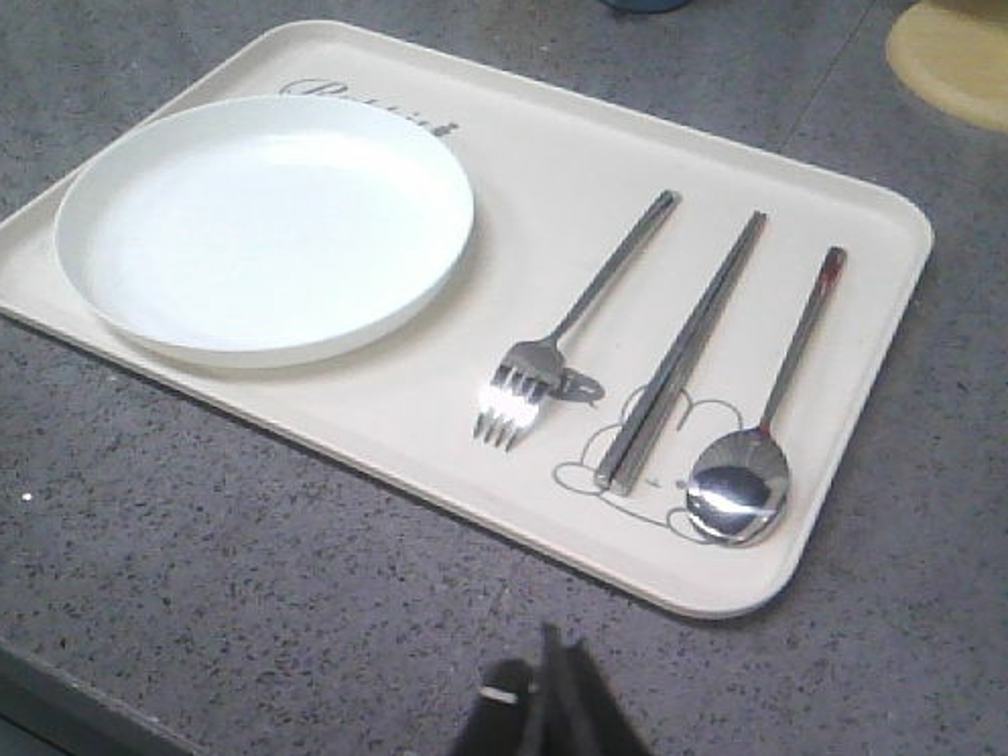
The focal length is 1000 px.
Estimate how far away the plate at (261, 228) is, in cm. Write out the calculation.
Physical size ~ 18.4 cm
Edges: (55, 231), (470, 231)
Size in pixels = 470 - 55 = 415 px
Distance = focal length * physical size / size in pixels = 1000 * 18.4 / 415 = 44.3 cm
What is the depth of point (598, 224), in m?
0.485
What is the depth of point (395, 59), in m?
0.570
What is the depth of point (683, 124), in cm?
54.4
